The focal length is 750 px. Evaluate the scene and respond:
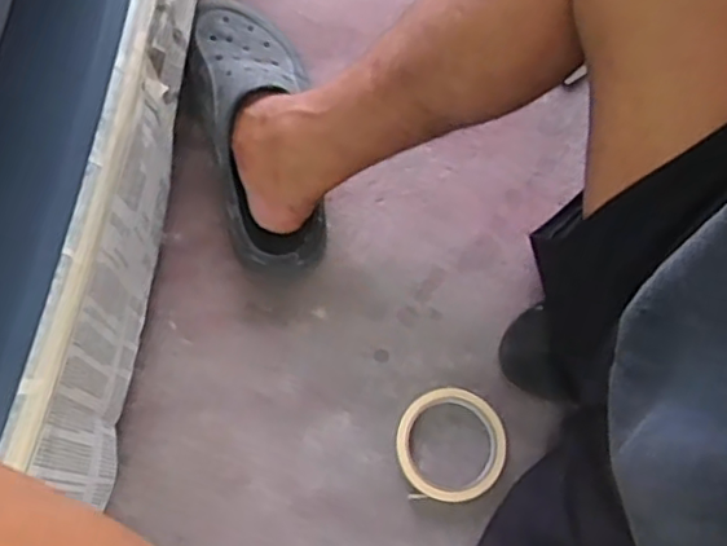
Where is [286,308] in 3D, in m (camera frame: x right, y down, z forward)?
(-0.074, 0.034, 0.729)

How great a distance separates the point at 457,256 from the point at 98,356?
1.120 ft

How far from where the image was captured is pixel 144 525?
2.185ft

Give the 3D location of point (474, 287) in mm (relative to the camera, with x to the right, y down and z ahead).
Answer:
(107, 14, 729)

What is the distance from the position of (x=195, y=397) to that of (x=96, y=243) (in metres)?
0.21

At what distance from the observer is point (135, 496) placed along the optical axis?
2.211ft

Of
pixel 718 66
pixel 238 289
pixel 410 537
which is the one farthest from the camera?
pixel 238 289

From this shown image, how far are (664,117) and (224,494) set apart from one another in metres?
0.48

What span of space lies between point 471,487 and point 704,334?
32.6cm

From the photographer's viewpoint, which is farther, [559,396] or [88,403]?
[559,396]

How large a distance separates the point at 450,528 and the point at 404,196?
12.71 inches

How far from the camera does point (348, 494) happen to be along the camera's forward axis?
0.67 meters

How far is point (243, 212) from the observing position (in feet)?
2.30

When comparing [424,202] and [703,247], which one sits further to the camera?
[424,202]

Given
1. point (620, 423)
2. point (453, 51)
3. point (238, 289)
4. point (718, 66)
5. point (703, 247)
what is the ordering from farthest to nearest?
point (238, 289)
point (453, 51)
point (718, 66)
point (620, 423)
point (703, 247)

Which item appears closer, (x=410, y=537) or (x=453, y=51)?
(x=453, y=51)

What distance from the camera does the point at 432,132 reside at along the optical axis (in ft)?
2.06

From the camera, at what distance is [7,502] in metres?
0.18

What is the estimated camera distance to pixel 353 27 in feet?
2.71

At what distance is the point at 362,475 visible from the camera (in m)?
0.67

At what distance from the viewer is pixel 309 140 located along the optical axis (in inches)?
25.40

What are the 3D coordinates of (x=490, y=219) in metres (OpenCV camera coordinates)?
(0.129, -0.054, 0.762)

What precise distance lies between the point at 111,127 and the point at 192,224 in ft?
0.65
